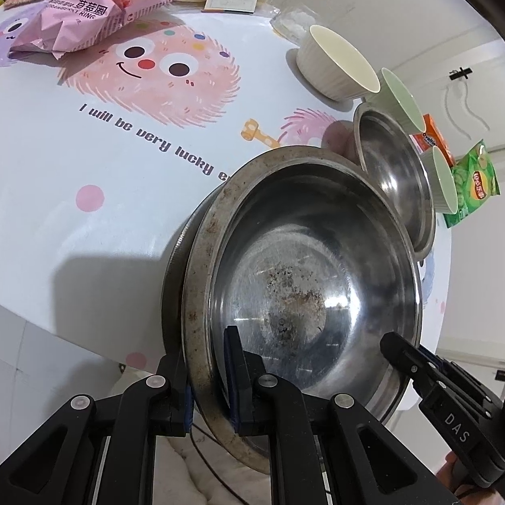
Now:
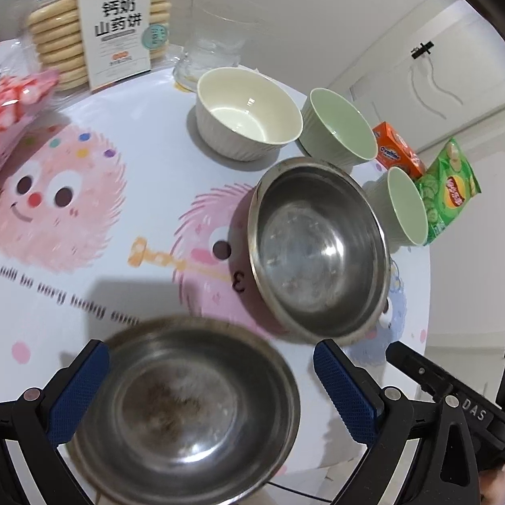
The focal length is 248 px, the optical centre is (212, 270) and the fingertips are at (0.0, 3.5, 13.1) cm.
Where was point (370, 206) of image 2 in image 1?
[422, 165]
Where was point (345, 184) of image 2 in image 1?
[406, 141]
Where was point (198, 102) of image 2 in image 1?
[306, 44]
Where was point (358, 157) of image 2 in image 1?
[415, 127]
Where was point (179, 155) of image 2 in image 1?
[281, 76]
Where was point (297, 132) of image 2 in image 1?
[377, 89]
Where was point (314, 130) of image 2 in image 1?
[379, 99]
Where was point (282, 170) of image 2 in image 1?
[369, 108]
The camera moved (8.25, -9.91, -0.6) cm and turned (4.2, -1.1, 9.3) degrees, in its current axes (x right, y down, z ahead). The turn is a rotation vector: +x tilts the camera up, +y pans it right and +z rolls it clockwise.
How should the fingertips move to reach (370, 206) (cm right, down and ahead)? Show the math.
Same point in image 1: (422, 165)
Lens distortion: too large to triangulate
Estimated depth ≈ 23.4 cm
Right of the camera ≈ 18.0 cm
Down from the camera ≈ -7.3 cm
Offset = (right, down, depth) - fingertips = (18.0, -7.3, 23.4) - (0.0, 3.5, 13.1) = (18.0, -10.8, 10.3) cm
Between the fingers? no
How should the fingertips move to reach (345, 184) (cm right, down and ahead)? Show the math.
Same point in image 1: (406, 141)
Lens distortion: too large to triangulate
Estimated depth ≈ 23.1 cm
Right of the camera ≈ 14.6 cm
Down from the camera ≈ -9.4 cm
Offset = (right, down, depth) - fingertips = (14.6, -9.4, 23.1) - (0.0, 3.5, 13.1) = (14.6, -12.9, 10.0) cm
Between the fingers? no
